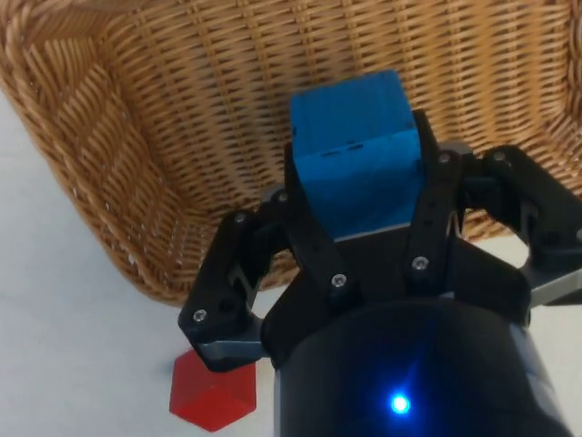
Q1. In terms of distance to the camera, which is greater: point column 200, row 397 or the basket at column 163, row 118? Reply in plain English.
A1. point column 200, row 397

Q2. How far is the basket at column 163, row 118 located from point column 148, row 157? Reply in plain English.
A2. approx 0.026 m

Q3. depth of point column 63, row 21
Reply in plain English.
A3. Roughly 0.242 m.

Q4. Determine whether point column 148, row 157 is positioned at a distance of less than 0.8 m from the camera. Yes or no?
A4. Yes.

